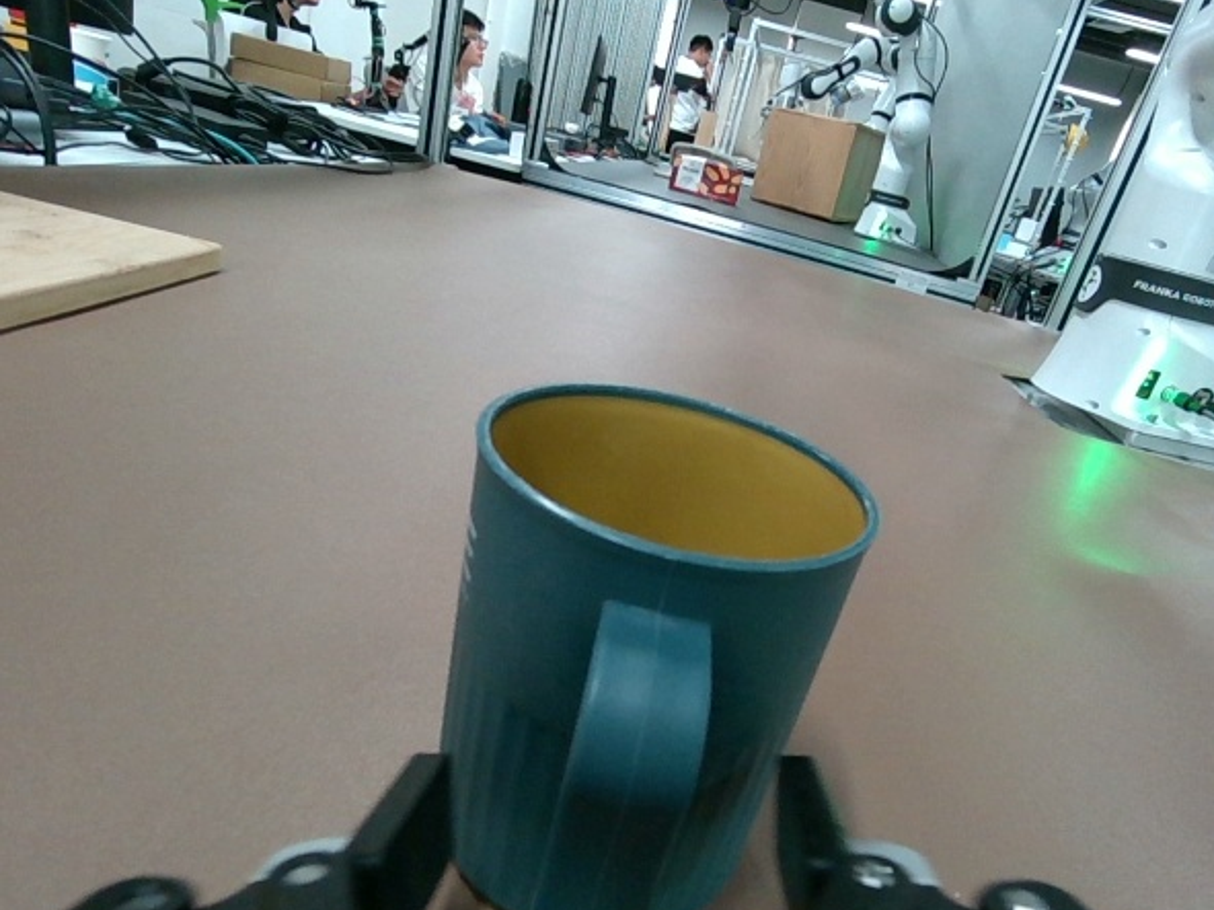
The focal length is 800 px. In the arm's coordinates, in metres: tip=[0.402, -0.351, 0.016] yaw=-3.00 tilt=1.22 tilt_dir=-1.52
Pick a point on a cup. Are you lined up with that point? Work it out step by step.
Cup: pixel (660, 578)
Where the gripper would land if lowered straight down: (589, 875)
Gap right in the picture ≈ -0.004 m
Gap up in the picture ≈ -0.017 m (measured parallel to the ground, though from here the point appears above the landing spot)
Picture right, in the arm's axes = (cos(yaw), sin(yaw)) = (cos(-3.00), sin(-3.00)) = (-0.990, -0.141)
Picture up, in the arm's axes = (-sin(yaw), cos(yaw)) = (0.141, -0.990)
Move = gap right * picture right + gap up * picture up = -0.004 * (-0.990, -0.141) + (-0.017) * (0.141, -0.990) = (0.002, 0.017) m
Goal = tip + move = (0.402, -0.351) + (0.002, 0.017) = (0.404, -0.334) m
Distance to move = sqrt(0.002^2 + 0.017^2) = 0.017 m
Lined up (within 0.02 m)? 0.017 < 0.02, so yes
